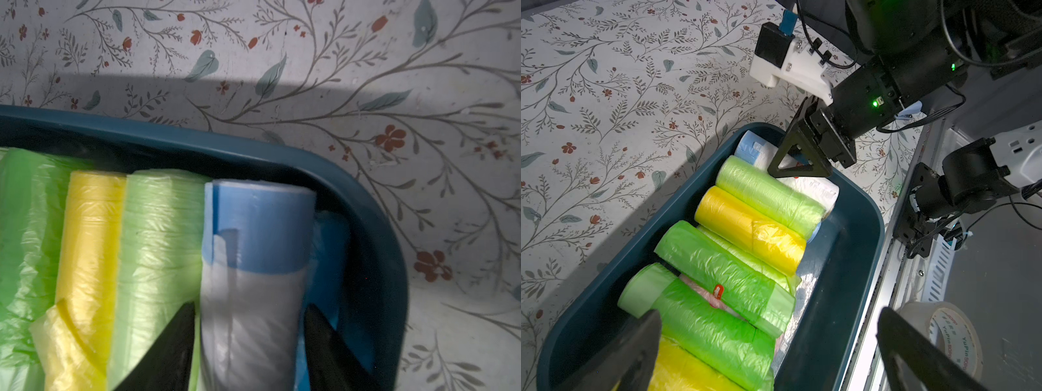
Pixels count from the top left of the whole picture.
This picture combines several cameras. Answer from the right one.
In this camera frame, is the bright green roll seen at [723, 324] above or below where the gripper is pointing, i.e. should it move up or down?
a) up
b) down
Answer: b) down
Is the box seen at [844, 270] less than 30 centimetres from the gripper's fingertips?
a) No
b) Yes
Answer: b) Yes
How far must the arm move sideways so the gripper is aligned with the bright green roll seen at [723, 324]?
a) 4 centimetres right
b) 4 centimetres left
Answer: b) 4 centimetres left
fingertips to the bright green roll seen at [723, 324], forward component along the approach axis only?
a) 7 centimetres
b) 2 centimetres
c) 4 centimetres
Answer: a) 7 centimetres
